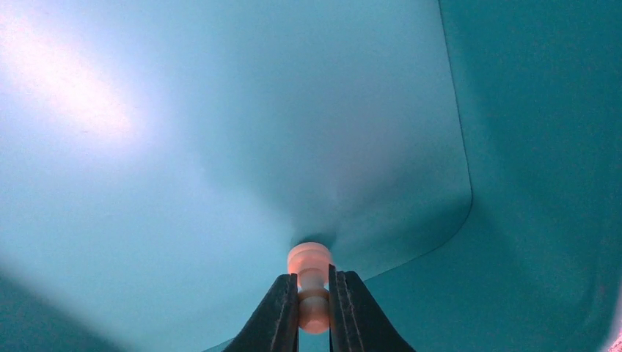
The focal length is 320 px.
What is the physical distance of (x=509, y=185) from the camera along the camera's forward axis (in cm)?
9.4

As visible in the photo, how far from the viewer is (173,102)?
0.08m

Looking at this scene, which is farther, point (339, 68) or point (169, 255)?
point (169, 255)

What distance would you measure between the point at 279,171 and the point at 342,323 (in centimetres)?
5.0

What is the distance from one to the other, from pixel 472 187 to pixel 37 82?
13.6cm

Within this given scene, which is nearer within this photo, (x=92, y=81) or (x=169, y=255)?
(x=92, y=81)

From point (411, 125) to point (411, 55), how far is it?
21 millimetres

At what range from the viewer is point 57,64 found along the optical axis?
75 mm

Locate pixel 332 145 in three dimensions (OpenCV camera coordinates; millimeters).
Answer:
(6, -10, 99)

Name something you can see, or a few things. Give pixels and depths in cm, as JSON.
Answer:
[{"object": "small pale wooden pawn", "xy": [309, 257], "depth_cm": 10.9}, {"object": "teal plastic bin", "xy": [183, 132], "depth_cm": 8.8}]

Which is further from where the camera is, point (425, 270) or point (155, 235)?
point (425, 270)

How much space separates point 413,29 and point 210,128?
0.206ft

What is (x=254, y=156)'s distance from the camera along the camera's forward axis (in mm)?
96

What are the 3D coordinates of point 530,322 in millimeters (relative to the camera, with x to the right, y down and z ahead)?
(66, 43, 94)

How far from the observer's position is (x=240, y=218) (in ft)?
0.35

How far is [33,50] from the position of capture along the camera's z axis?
73 millimetres

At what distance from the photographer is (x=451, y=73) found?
94 millimetres

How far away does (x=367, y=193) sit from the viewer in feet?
0.36
